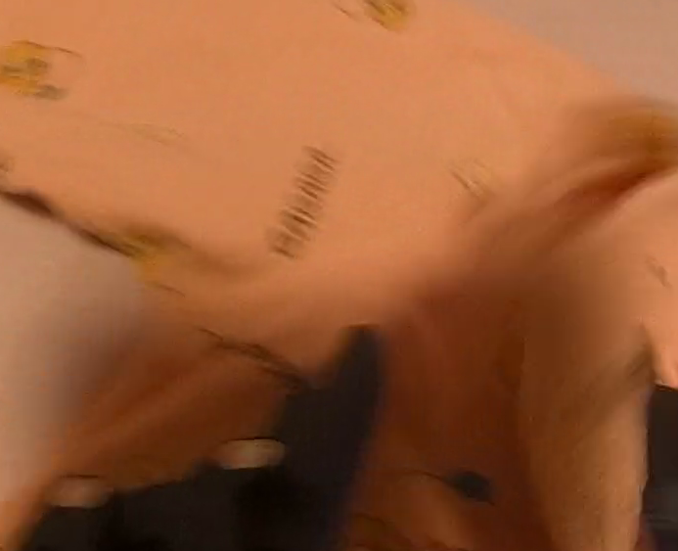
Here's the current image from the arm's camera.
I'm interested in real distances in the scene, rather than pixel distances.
Measure pixel 69,348 to pixel 369,254, straight line.
Answer:
8.9 cm
Determine the distance from pixel 667,481 to pixel 23,196.
Answer:
17.4 cm
If you stretched a string from pixel 389,260 straight to pixel 455,298, how long would it be?
Answer:
2.2 cm
Under 7 cm from the camera, pixel 69,348? Yes or no?
Answer:
no
How far off is pixel 369,254 from whoever took this picture?
Answer:
17.3 cm
What depth does the camera see pixel 23,196 at?
Answer:
16.3 cm
